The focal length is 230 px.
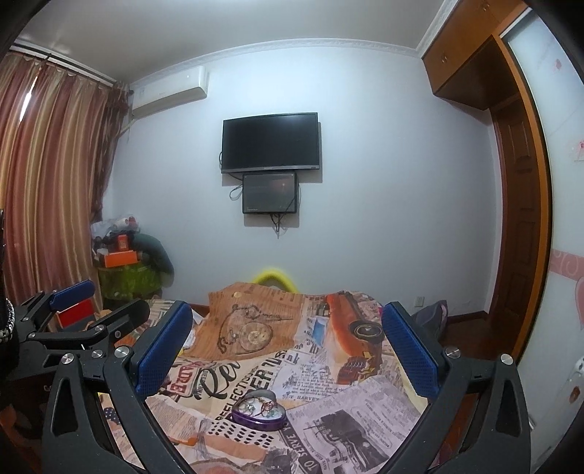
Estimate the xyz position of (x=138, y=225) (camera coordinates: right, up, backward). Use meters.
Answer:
(-1.273, 0.138, -1.668)

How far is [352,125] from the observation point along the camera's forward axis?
1502 millimetres

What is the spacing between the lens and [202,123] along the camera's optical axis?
5.419ft

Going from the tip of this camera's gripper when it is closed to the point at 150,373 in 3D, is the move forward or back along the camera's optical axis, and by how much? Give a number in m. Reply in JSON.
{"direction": "back", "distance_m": 0.063}

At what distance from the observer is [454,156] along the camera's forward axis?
1.400m

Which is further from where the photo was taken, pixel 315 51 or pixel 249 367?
pixel 315 51

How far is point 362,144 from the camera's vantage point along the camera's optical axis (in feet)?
4.963

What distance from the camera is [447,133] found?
4.532 feet

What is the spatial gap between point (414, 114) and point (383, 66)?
52.0 centimetres

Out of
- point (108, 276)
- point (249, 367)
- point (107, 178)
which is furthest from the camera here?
point (107, 178)

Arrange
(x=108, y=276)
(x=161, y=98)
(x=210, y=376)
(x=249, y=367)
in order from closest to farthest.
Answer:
(x=210, y=376)
(x=249, y=367)
(x=108, y=276)
(x=161, y=98)

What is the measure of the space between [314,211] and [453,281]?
54.31 inches

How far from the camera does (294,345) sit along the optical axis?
2.223 ft

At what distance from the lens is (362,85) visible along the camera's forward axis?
1.439m

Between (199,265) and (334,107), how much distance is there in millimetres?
1683

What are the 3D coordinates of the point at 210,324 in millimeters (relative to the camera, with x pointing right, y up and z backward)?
(-303, -343, -851)

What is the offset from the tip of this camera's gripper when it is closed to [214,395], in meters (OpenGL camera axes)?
(-0.161, -0.317, -0.281)

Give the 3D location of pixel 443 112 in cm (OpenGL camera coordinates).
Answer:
(138.3, 111.9, -135.6)

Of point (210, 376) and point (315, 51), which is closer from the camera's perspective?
point (210, 376)

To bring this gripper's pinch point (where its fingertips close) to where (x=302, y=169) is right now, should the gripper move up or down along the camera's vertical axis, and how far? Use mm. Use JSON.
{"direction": "up", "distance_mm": 558}

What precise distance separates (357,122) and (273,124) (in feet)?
2.088

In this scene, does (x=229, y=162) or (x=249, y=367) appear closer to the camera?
(x=249, y=367)

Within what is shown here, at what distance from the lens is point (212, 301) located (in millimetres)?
922

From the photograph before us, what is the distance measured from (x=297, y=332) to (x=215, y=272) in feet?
3.925

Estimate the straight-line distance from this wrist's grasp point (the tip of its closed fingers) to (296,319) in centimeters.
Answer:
76.1

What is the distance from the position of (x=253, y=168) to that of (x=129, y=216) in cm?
121.5

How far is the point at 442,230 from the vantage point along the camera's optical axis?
1.501 metres
